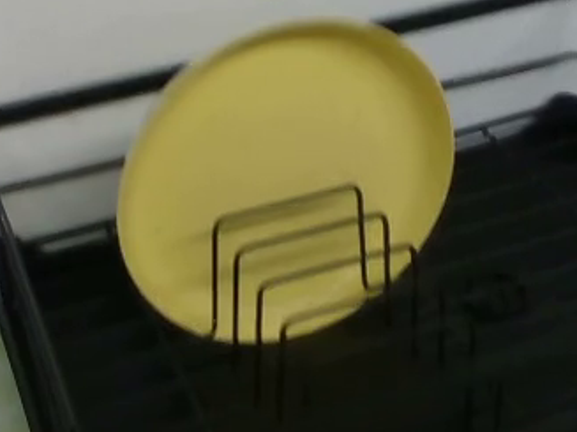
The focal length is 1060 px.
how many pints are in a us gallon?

there are 8 pints in a us gallon.

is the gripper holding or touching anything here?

no gripper can be seen in the photo, so i can't tell if it's holding or touching anything.

What's the depth of the plate @ (284, 156) in this frame (m)?

0.601 meters

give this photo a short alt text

yellow plate standing in a black wire dish rack

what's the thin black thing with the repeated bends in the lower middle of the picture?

it's a set of dark wire loops, like the slots of a dish rack.

Verify: width of the plate @ (284, 156) > 0.08 meters? (yes/no)

yes

